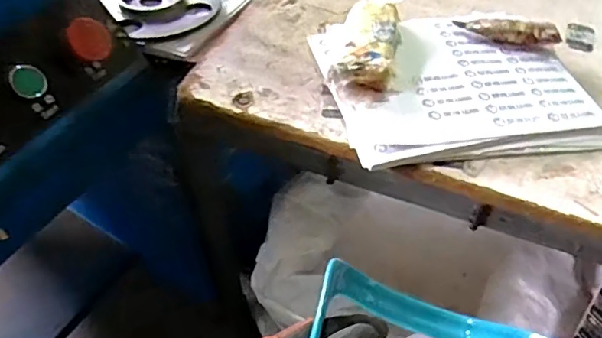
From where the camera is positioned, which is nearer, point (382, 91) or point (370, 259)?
point (382, 91)

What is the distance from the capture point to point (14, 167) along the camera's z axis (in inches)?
19.11

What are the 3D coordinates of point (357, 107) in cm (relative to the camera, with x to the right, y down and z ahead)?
(5.5, -5.9, 51.7)

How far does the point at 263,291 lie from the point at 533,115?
1.121 feet

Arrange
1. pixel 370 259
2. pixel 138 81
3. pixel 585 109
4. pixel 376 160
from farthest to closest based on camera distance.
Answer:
pixel 370 259
pixel 138 81
pixel 585 109
pixel 376 160

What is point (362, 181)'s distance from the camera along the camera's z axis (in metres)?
0.53

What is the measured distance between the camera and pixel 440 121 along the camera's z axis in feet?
1.67

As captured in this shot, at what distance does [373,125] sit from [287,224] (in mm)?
174

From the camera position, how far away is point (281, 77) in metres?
0.57

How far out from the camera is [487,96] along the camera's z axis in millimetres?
535

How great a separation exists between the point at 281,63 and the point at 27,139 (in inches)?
9.93

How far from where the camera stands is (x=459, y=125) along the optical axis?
1.662ft

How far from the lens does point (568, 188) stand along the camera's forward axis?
47.2 centimetres

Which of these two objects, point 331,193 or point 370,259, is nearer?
point 331,193

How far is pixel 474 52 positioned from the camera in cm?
59.1

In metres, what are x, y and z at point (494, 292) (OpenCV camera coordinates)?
(0.238, 0.152, 0.642)

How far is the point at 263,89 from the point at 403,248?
0.37 meters

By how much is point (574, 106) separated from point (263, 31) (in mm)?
348

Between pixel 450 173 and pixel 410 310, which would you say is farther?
pixel 450 173

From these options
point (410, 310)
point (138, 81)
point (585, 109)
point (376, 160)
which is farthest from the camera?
point (138, 81)

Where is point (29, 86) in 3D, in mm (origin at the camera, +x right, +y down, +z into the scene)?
(-232, -71, 486)

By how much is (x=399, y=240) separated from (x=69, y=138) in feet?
1.57

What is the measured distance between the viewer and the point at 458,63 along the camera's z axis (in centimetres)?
57.3
